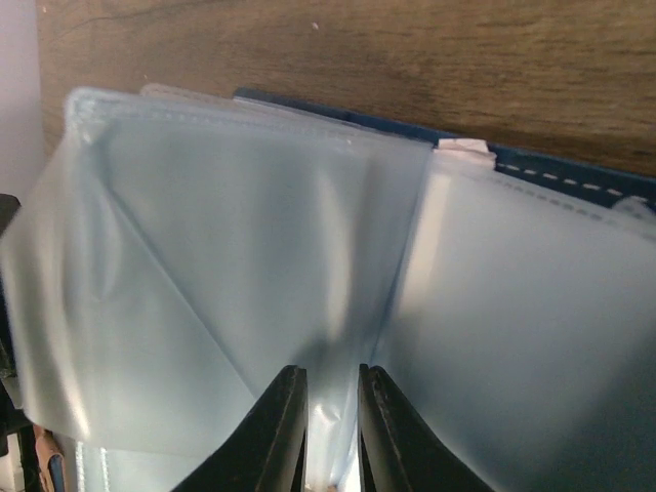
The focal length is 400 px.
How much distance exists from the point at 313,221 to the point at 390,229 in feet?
0.057

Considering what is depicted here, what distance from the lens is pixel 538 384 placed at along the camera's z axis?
68mm

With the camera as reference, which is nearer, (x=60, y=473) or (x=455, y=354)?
(x=455, y=354)

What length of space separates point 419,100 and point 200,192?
0.053m

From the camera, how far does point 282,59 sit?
4.78 inches

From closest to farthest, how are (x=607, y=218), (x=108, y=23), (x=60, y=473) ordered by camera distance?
1. (x=607, y=218)
2. (x=108, y=23)
3. (x=60, y=473)

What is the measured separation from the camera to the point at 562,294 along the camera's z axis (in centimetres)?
6.4

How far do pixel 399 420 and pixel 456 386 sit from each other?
0.021 m

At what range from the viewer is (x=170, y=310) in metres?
0.099

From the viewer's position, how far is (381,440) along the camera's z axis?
0.067 meters

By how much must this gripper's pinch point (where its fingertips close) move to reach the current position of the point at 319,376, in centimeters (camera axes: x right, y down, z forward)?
(-0.3, -0.1, 0.6)

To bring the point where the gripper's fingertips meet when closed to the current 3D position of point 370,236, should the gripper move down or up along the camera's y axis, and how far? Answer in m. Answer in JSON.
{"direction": "up", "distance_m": 0.037}

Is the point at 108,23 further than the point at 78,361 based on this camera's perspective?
Yes

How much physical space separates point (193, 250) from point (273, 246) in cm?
1.9

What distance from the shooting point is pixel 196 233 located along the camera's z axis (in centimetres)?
9.3

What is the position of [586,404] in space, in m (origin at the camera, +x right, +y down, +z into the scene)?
(0.042, 0.025, 0.063)

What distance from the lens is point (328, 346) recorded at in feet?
0.323

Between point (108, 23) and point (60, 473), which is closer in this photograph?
point (108, 23)

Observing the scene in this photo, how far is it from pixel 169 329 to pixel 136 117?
51 mm

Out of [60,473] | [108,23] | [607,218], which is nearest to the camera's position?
[607,218]

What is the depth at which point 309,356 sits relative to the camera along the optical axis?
10.0 centimetres

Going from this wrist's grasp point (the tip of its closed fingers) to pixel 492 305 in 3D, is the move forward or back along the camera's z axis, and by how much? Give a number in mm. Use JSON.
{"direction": "back", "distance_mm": 21}

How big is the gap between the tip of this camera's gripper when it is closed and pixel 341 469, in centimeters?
3.0

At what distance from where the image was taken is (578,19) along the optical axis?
0.064 m

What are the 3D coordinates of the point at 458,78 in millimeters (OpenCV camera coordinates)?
(27, -34, 80)

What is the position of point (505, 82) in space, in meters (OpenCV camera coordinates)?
(0.033, -0.030, 0.073)

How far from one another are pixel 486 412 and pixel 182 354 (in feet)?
0.238
